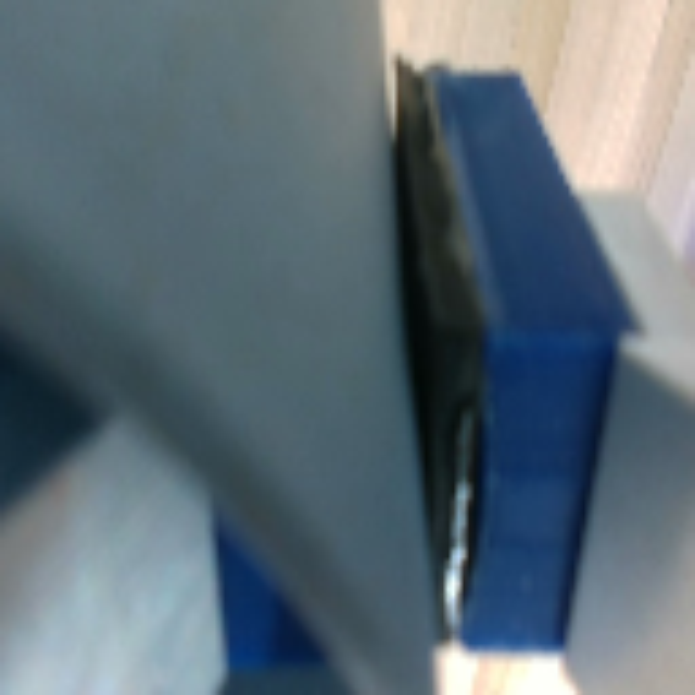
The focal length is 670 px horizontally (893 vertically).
The depth of the spot at pixel (583,29) is 39 cm.
Measured from the camera, the spot at pixel (567,40) is 39 cm away.
The spot at pixel (589,35) is at a depth of 40 cm.
From where the picture was taken, the spot at pixel (589,133) is about 42 cm away.
